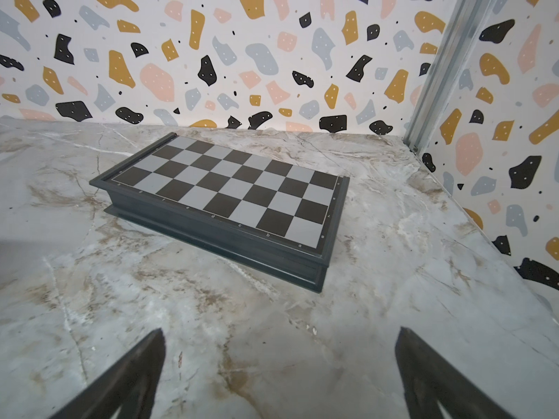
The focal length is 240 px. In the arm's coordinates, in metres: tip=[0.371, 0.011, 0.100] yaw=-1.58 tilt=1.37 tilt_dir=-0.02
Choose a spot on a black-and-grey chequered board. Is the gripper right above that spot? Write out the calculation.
Black-and-grey chequered board: pixel (276, 198)
Spot straight below the gripper: (274, 410)
Offset right in the image ≈ -0.005 m
Offset up in the image ≈ 0.152 m
Image right, in the arm's axes = (cos(yaw), sin(yaw)) = (cos(-1.58), sin(-1.58)) = (-0.009, -1.000)
Image up, in the arm's axes = (-sin(yaw), cos(yaw)) = (1.000, -0.009)
Move = offset right × image right + offset up × image up = -0.005 × (-0.009, -1.000) + 0.152 × (1.000, -0.009) = (0.152, 0.004) m
New position = tip + move = (0.371, 0.011) + (0.152, 0.004) = (0.523, 0.015) m
Distance to move = √(0.152² + 0.004²) = 0.152 m
Lined up (within 0.02 m)? 0.152 ≥ 0.02, so no
